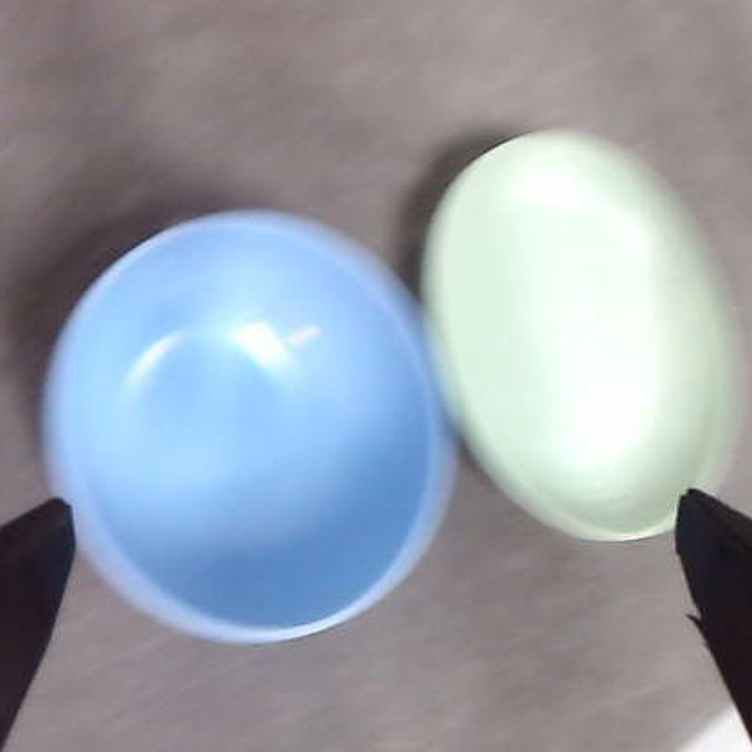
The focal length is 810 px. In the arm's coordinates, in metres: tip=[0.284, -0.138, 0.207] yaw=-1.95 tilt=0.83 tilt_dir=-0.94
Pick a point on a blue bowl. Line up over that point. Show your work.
Blue bowl: at (250, 441)
Where the gripper would land: (104, 562)
Offset right in the image ≈ 0.049 m
Offset up in the image ≈ 0.044 m
Image right, in the arm's axes = (cos(yaw), sin(yaw)) = (cos(-1.95), sin(-1.95)) = (-0.370, -0.929)
Image up, in the arm's axes = (-sin(yaw), cos(yaw)) = (0.929, -0.370)
Move = offset right × image right + offset up × image up = 0.049 × (-0.370, -0.929) + 0.044 × (0.929, -0.370) = (0.023, -0.062) m
Target = tip + move = (0.284, -0.138) + (0.023, -0.062) = (0.307, -0.200) m
Distance to move = √(0.023² + (-0.062)²) = 0.066 m
Lined up already (within 0.02 m)? 0.066 ≥ 0.02, so no
